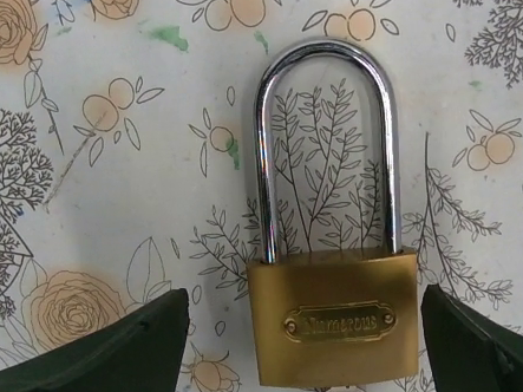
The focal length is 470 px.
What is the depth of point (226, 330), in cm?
17.4
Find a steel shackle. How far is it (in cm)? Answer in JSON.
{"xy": [315, 46], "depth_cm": 14.8}
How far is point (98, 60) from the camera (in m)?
0.152
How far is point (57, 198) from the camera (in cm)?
16.4
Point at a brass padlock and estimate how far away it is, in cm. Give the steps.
Pixel: (334, 312)
Opposite edges: (322, 39), (336, 386)
Size in pixels = sqrt((336 - 322)^2 + (386 - 39)^2) = 347 px
Actual size: about 11.5 cm
Depth = focal length * actual size / size in pixels = 470 * 11.5 / 347 = 15.6 cm
